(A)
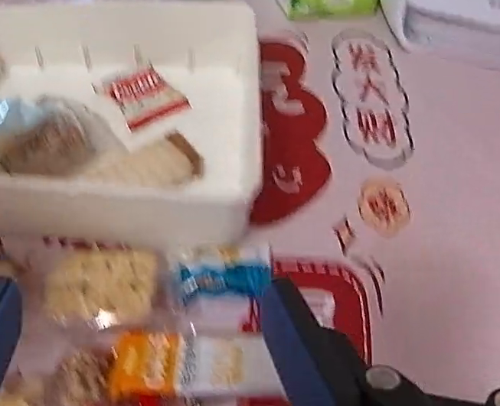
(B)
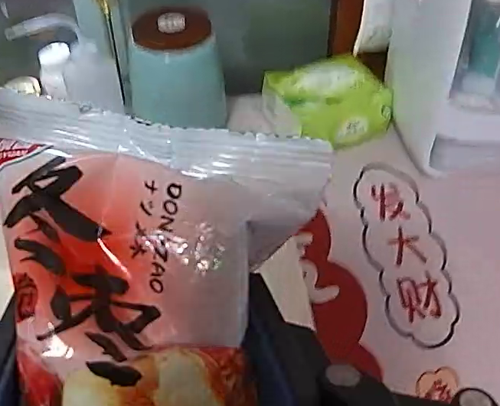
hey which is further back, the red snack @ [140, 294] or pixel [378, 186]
pixel [378, 186]
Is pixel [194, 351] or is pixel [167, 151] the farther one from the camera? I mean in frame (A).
pixel [167, 151]
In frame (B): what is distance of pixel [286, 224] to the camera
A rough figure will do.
11 centimetres
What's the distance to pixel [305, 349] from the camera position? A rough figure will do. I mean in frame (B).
9 centimetres
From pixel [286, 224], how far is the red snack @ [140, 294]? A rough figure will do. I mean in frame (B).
4 centimetres
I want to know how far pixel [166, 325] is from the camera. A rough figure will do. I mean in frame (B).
9 centimetres
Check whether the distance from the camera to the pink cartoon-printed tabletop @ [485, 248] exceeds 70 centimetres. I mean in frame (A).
no
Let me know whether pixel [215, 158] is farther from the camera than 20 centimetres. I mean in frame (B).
no
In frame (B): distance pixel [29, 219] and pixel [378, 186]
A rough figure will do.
46 centimetres
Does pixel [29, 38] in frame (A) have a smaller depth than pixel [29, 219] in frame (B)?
no
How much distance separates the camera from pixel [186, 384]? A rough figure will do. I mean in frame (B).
8 centimetres
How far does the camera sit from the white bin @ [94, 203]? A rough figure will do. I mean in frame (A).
31 centimetres
